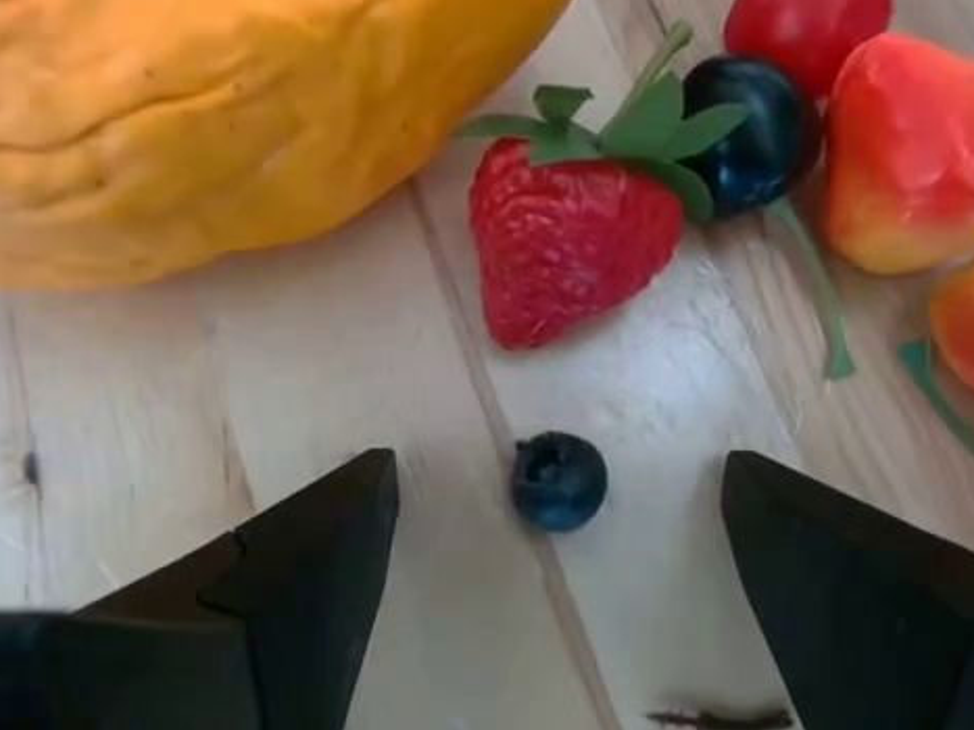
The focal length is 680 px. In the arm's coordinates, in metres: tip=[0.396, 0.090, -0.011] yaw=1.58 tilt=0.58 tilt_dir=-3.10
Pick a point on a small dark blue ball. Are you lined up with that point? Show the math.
Small dark blue ball: at (559, 476)
Where the gripper would land: (563, 476)
Offset right in the image ≈ -0.001 m
Offset up in the image ≈ 0.000 m
Image right, in the arm's axes = (cos(yaw), sin(yaw)) = (cos(1.58), sin(1.58)) = (-0.009, 1.000)
Image up, in the arm's axes = (-sin(yaw), cos(yaw)) = (-1.000, -0.009)
Move = offset right * image right + offset up * image up = -0.001 * (-0.009, 1.000) + 0.000 * (-1.000, -0.009) = (0.000, -0.001) m
Target = tip + move = (0.396, 0.090) + (0.000, -0.001) = (0.396, 0.089) m
Length of the move = sqrt(0.000^2 + (-0.001)^2) = 0.001 m
Lined up (within 0.02 m)? 0.001 < 0.02, so yes
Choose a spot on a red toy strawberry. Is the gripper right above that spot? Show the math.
Red toy strawberry: at (582, 195)
Where the gripper would land: (563, 476)
Offset right in the image ≈ 0.001 m
Offset up in the image ≈ 0.035 m
Image right, in the arm's axes = (cos(yaw), sin(yaw)) = (cos(1.58), sin(1.58)) = (-0.009, 1.000)
Image up, in the arm's axes = (-sin(yaw), cos(yaw)) = (-1.000, -0.009)
Move = offset right * image right + offset up * image up = 0.001 * (-0.009, 1.000) + 0.035 * (-1.000, -0.009) = (-0.035, 0.001) m
Target = tip + move = (0.396, 0.090) + (-0.035, 0.001) = (0.361, 0.091) m
Length of the move = sqrt((-0.035)^2 + 0.001^2) = 0.035 m
Lined up (within 0.02 m)? 0.035 >= 0.02, so no
